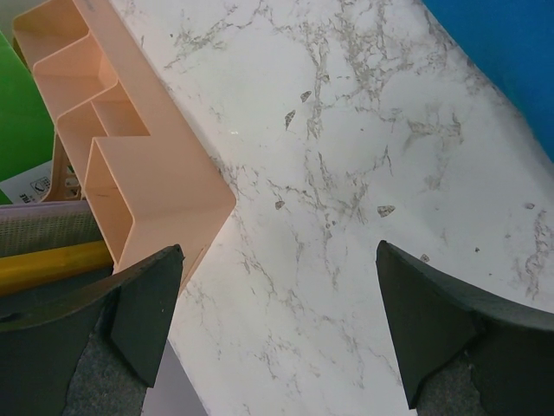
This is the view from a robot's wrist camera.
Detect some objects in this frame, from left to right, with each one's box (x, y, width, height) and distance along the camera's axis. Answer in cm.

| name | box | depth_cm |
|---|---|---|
| yellow book | [0, 241, 113, 55] | 23.8 |
| gray notebook | [0, 200, 102, 57] | 26.6 |
| peach plastic organizer | [14, 0, 221, 287] | 25.1 |
| blue object | [423, 0, 131, 161] | 13.5 |

